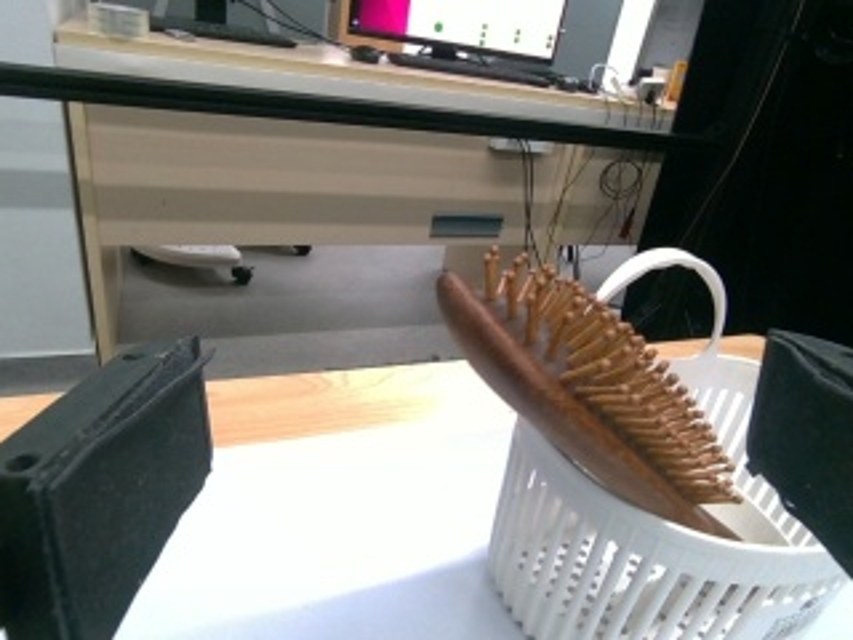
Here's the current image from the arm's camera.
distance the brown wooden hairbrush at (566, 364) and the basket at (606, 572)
About 99 mm.
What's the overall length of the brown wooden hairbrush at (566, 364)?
About 104 mm.
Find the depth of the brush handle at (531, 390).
About 152 mm.
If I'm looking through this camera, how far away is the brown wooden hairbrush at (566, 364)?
About 164 mm.
